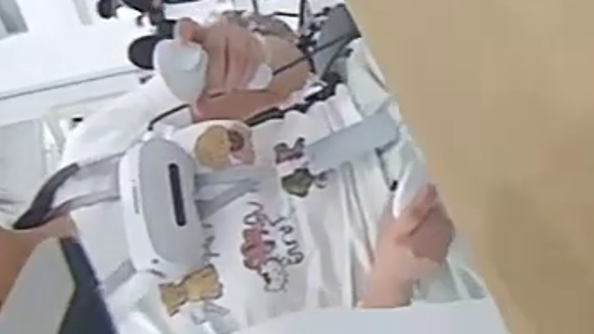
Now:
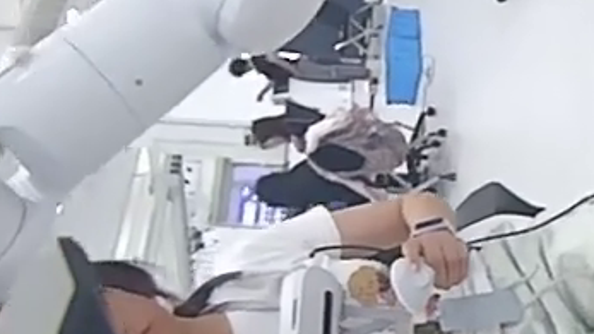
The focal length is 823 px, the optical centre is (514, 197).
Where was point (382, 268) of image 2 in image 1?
[236, 127]
